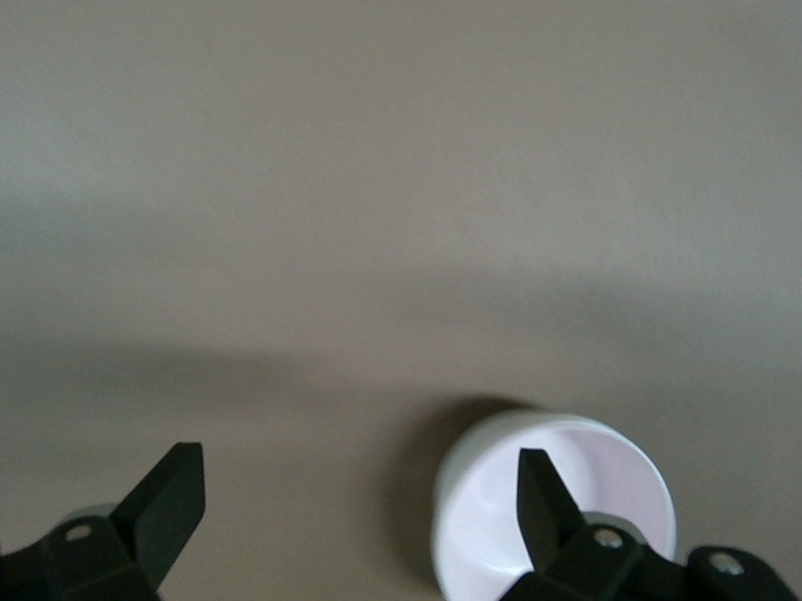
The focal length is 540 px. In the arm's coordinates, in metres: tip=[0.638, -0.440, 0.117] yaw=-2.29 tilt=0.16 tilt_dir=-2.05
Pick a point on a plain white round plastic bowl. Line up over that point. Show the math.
Plain white round plastic bowl: pixel (480, 556)
Going straight down, the gripper lands at: (342, 387)
Offset right in the picture ≈ 0.069 m
Offset up in the picture ≈ -0.090 m
Picture right, in the arm's axes = (cos(yaw), sin(yaw)) = (cos(-2.29), sin(-2.29)) = (-0.659, -0.752)
Picture up, in the arm's axes = (-sin(yaw), cos(yaw)) = (0.752, -0.659)
Move = offset right × picture right + offset up × picture up = 0.069 × (-0.659, -0.752) + (-0.090) × (0.752, -0.659) = (-0.113, 0.007) m
Goal = tip + move = (0.638, -0.440) + (-0.113, 0.007) = (0.525, -0.433) m
Distance to move = √((-0.113)² + 0.007²) = 0.113 m
Lined up before moving (within 0.02 m)? 0.113 ≥ 0.02, so no
